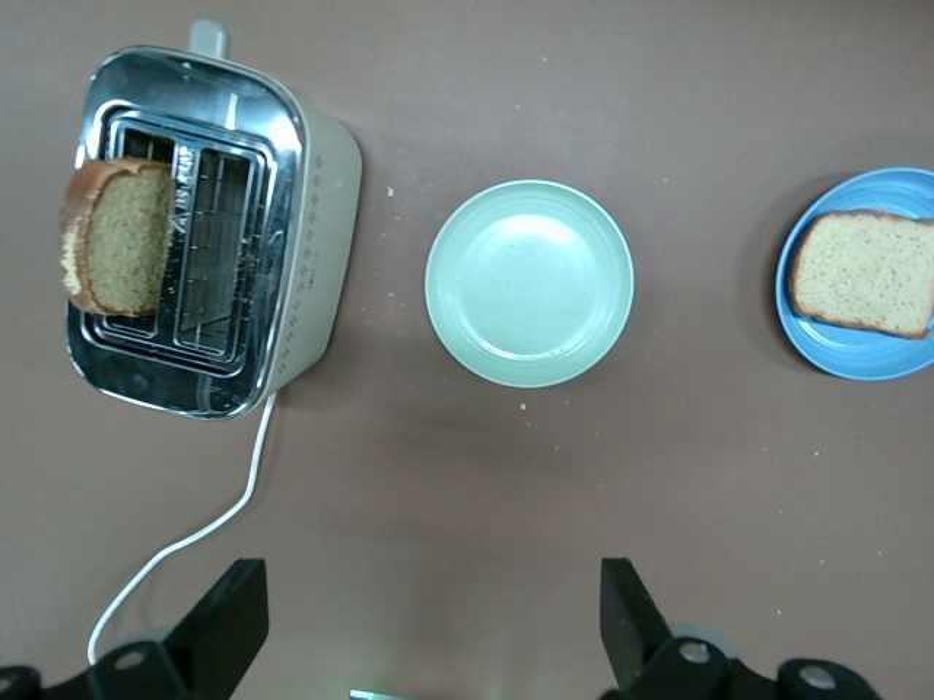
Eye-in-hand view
Which direction in the camera image, left or right, would you advise sending the gripper so it ends up farther from the toaster @ x=267, y=168?
right

If the photo were cut along a vertical line running between the bread slice @ x=118, y=200 and the toaster @ x=267, y=168, which piece would hold the bread slice @ x=118, y=200, the left or right one?
left

